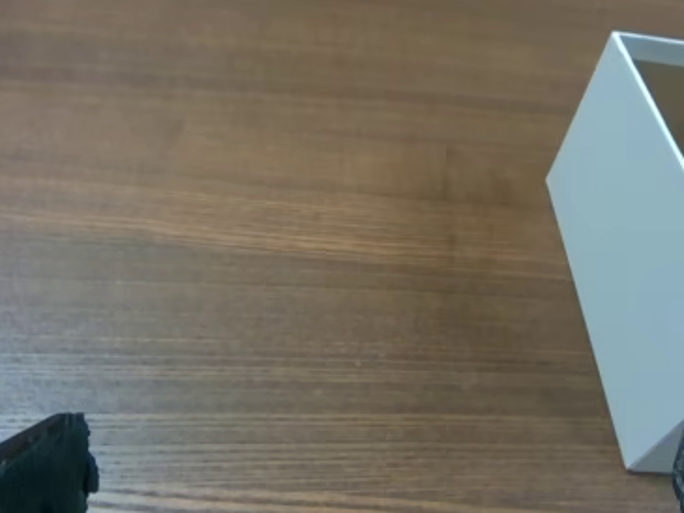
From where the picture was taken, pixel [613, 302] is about 27.4 cm away.
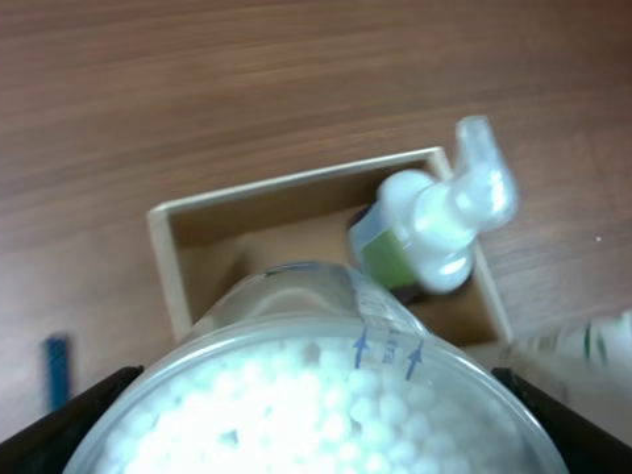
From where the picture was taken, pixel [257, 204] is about 27.7 cm away.
